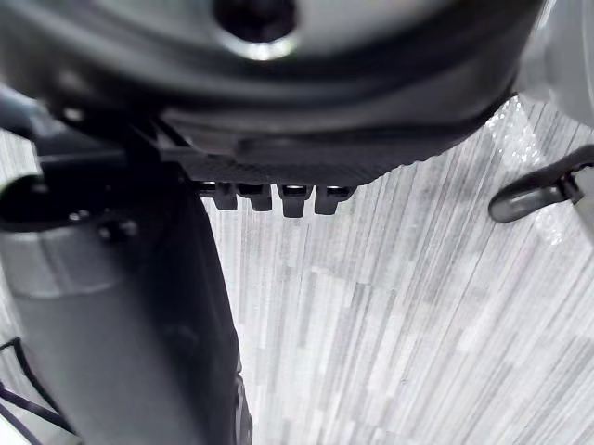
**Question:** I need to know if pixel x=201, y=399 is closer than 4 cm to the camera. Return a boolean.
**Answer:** False

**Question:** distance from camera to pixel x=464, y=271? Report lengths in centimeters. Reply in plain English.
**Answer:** The distance between the lens and pixel x=464, y=271 is 63.5 cm.

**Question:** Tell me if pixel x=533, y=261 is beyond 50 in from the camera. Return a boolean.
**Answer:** False

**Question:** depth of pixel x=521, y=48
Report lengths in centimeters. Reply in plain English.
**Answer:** From the viewpoint of this photo, pixel x=521, y=48 is 5.0 cm away.

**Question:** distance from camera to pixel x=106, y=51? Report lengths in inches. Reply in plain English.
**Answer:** Pixel x=106, y=51 lies at roughly 1.6 in from the camera.

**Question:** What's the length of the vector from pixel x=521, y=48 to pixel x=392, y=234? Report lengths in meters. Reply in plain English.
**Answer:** Measured point to point, pixel x=521, y=48 and pixel x=392, y=234 are 0.608 m apart.

